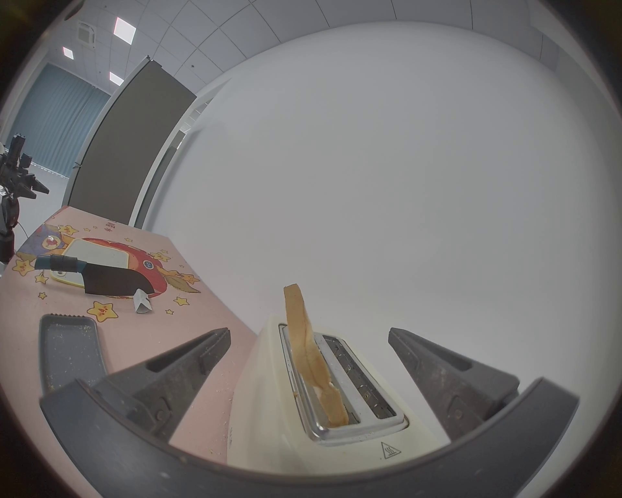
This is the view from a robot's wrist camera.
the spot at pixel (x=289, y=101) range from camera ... 58 cm
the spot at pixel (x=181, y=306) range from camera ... 34 cm
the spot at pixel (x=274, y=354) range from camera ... 13 cm
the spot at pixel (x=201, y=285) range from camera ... 51 cm
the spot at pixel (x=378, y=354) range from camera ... 27 cm
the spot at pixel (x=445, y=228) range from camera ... 28 cm
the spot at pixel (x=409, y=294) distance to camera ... 28 cm
